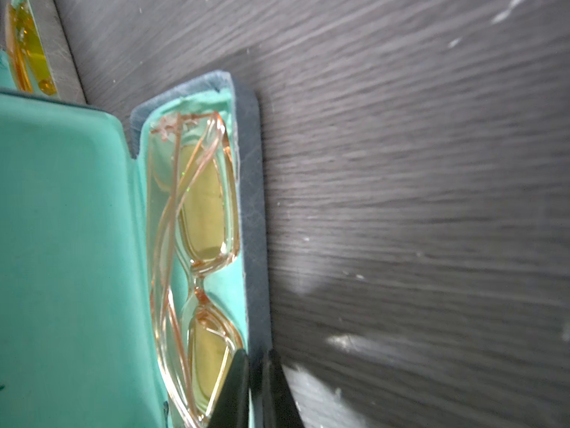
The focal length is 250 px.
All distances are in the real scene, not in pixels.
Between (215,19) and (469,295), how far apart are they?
0.122m

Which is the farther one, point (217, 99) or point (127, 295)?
point (127, 295)

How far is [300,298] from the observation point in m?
0.095

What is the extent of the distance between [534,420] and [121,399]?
158mm

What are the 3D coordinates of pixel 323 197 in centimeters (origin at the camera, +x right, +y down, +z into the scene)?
(1.2, -0.5, 8.5)

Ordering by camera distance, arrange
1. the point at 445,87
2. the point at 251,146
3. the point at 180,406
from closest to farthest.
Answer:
the point at 445,87
the point at 251,146
the point at 180,406

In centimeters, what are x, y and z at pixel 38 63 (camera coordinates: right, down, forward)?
(-19.4, -11.0, 18.2)

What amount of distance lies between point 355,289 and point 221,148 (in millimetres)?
65

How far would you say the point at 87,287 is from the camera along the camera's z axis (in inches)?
4.20

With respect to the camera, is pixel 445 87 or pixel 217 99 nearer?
pixel 445 87

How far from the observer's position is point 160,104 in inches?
4.12

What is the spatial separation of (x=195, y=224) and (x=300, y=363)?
0.067 m

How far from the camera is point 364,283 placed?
8.1 cm

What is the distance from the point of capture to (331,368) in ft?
0.300

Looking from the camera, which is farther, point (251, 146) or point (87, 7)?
point (87, 7)

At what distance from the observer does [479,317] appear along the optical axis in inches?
2.61

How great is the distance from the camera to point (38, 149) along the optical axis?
93 millimetres

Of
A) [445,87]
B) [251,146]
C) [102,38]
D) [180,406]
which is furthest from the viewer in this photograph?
[102,38]

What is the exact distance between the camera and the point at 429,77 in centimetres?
6.5

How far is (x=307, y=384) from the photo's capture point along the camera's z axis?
98 mm

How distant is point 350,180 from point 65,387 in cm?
14.1

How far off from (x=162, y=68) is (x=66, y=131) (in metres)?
0.052

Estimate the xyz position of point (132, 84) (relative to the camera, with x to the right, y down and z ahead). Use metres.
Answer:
(-0.090, -0.070, 0.140)
